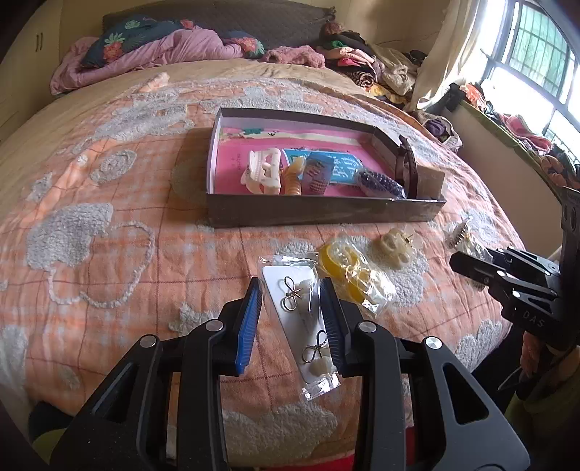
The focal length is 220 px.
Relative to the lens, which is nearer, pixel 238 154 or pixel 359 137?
pixel 238 154

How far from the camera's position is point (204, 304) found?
155 millimetres

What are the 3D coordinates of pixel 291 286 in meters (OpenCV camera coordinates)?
(0.001, 0.028, 0.112)

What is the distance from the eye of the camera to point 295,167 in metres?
0.24

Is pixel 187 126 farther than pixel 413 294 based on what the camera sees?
Yes

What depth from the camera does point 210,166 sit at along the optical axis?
0.22 m

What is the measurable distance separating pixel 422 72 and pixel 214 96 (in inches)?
70.16

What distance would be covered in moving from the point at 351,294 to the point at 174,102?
20.86 inches

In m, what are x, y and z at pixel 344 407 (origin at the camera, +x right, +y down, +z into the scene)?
(0.041, 0.133, 0.125)

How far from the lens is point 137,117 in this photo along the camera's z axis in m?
0.34

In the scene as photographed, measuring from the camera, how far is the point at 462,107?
1.26m

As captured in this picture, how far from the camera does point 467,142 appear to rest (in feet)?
4.21

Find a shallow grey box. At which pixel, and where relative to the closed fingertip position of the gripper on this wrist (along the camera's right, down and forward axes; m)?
(319, 214), offset (0.029, -0.051, 0.087)

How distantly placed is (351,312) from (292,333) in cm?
3.1

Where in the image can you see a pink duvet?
(145,54)

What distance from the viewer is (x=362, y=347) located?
0.231 ft

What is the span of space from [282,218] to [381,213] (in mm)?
115

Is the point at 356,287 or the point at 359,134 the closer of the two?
the point at 356,287

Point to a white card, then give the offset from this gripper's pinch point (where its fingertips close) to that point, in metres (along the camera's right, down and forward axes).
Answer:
(305, 322), offset (0.008, 0.011, -0.026)

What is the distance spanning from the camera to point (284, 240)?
8.13 inches
